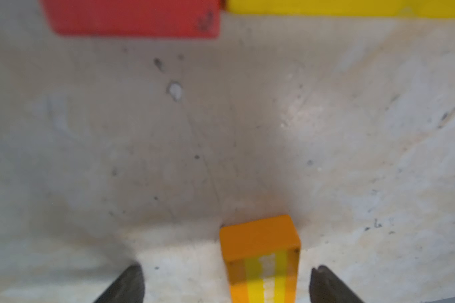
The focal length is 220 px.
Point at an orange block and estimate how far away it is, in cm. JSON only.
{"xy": [261, 244], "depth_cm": 7.9}
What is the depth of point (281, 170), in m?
0.075
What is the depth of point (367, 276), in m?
0.124
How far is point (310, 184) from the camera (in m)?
0.080
